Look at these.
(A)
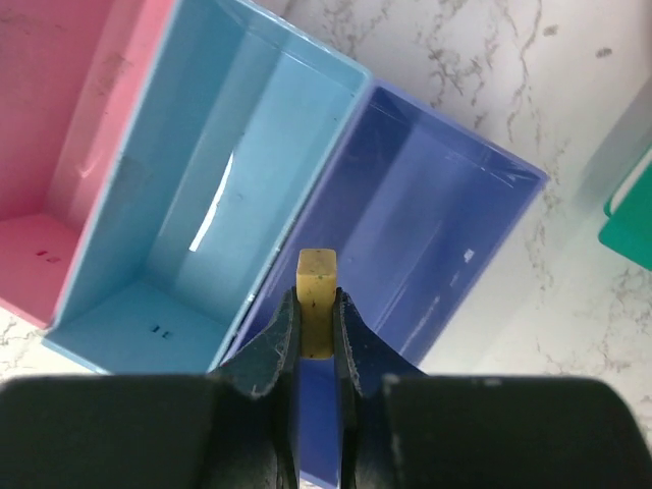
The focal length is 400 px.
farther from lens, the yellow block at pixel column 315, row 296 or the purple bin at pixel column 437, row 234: the purple bin
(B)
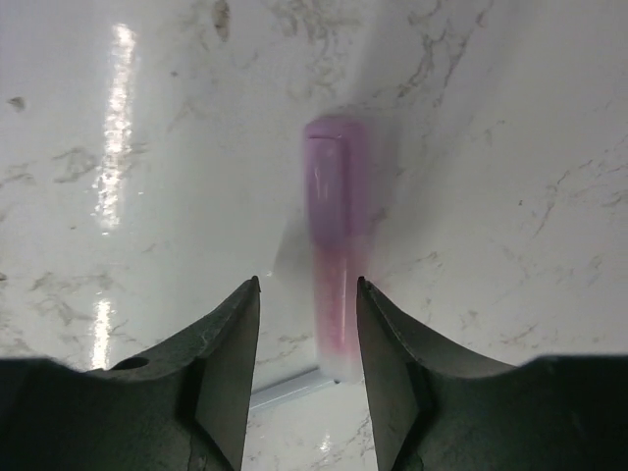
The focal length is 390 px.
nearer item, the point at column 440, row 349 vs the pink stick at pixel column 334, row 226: the point at column 440, row 349
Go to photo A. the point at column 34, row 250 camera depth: 21.1 centimetres
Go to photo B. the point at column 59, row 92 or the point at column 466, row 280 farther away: the point at column 466, row 280
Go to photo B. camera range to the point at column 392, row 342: 8.6 centimetres
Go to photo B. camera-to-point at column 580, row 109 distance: 14.0 centimetres
